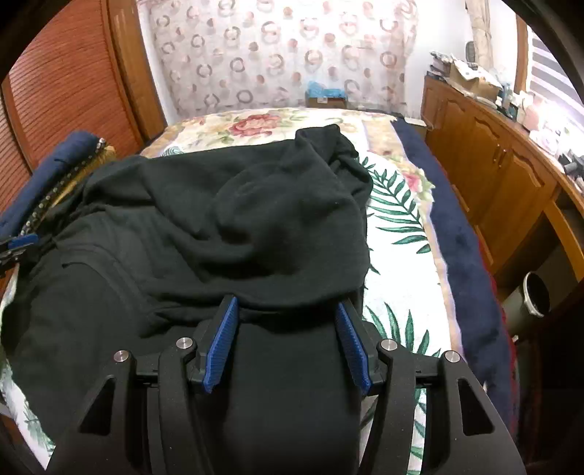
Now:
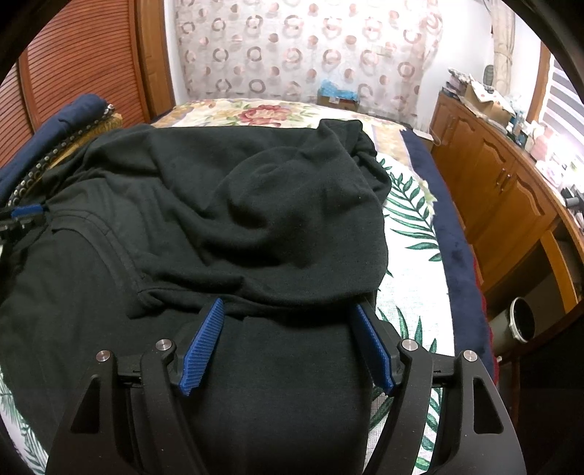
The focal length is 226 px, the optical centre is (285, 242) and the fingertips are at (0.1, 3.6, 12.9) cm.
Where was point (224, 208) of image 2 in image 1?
[214, 229]
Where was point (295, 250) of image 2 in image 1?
[280, 260]
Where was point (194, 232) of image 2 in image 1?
[190, 254]
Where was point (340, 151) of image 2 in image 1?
[315, 160]
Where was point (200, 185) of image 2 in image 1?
[192, 209]
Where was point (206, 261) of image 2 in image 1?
[203, 278]
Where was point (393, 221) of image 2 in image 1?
[378, 218]
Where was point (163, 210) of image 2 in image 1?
[161, 236]
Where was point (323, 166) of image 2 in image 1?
[300, 178]
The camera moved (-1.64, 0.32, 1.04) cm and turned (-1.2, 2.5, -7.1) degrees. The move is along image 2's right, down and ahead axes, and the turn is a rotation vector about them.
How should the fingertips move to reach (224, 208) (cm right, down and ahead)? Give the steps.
Match in image 1: (214, 229)
Lens distortion: small
Corrected for the turn = (214, 229) rotated by (1.2, -2.5, 7.1) degrees = (205, 215)
Parallax in x = 205 − 224 = -19 px
Pixels from centre = 205 − 285 = -80 px
Depth = (focal length × move right − pixels from centre × move ahead) / parallax = (226 × (-1.64) − (-80) × 1.04) / (-19) = (-370.64 − (-83.2)) / (-19) = -287.44 / (-19) = 15.1 cm
Right of the camera ≈ -4.3 cm
Down from the camera ≈ -2.4 cm
From the fingertips = (right, down, depth) − fingertips = (-4.3, -2.4, 15.1) − (0.1, 3.6, 12.9) = (-4.4, -6.0, 2.2) cm
Between the fingers? no
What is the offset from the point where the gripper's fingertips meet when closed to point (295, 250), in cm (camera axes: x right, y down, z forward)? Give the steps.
Match in image 1: (280, 260)
Lens distortion: small
Corrected for the turn = (280, 260) rotated by (1.2, -2.5, 7.1) degrees = (268, 254)
Parallax in x = 268 − 295 = -27 px
Pixels from centre = 268 − 285 = -17 px
Depth = (focal length × move right − pixels from centre × move ahead) / parallax = (226 × (-1.64) − (-17) × 1.04) / (-27) = (-370.64 − (-17.68)) / (-27) = -352.96 / (-27) = 13.1 cm
Right of the camera = (x − centre x) × depth / focal length = (295 − 285) × 13.1 / 226 = 0.6 cm
Down from the camera = (y − centre y) × depth / focal length = (250 − 242) × 13.1 / 226 = 0.5 cm
From the fingertips = (right, down, depth) − fingertips = (0.6, 0.5, 13.1) − (0.1, 3.6, 12.9) = (0.5, -3.1, 0.2) cm
Between the fingers? no
